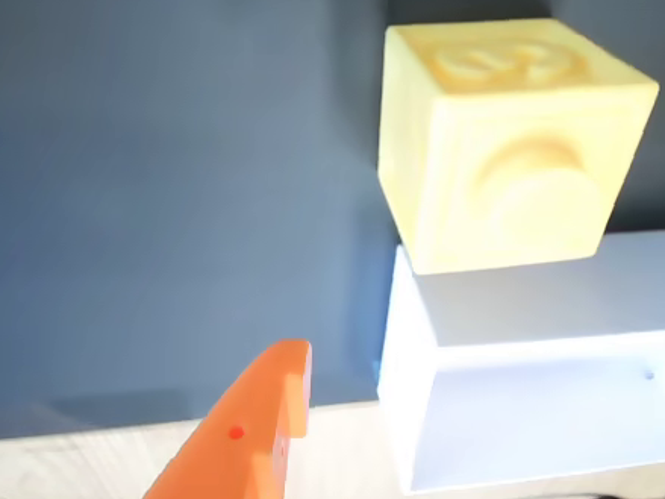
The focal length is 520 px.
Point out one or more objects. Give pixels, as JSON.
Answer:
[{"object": "block", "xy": [512, 144]}]

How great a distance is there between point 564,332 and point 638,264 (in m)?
0.052

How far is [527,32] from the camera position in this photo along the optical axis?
0.150m

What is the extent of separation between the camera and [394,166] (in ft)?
0.529

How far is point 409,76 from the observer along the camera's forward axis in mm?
138

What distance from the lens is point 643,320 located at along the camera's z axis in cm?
18.0

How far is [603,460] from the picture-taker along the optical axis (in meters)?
0.248

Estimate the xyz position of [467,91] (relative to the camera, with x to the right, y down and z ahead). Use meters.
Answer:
(0.032, -0.037, 0.123)

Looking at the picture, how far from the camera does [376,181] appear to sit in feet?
0.618

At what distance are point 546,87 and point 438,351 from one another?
0.277 ft

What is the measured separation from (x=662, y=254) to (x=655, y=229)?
0.015 m

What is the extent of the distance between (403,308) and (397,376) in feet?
0.111

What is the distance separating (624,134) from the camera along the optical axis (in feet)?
0.429

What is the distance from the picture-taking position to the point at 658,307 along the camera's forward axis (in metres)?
0.185

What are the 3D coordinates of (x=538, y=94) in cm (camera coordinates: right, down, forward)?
(4.8, -3.6, 12.2)
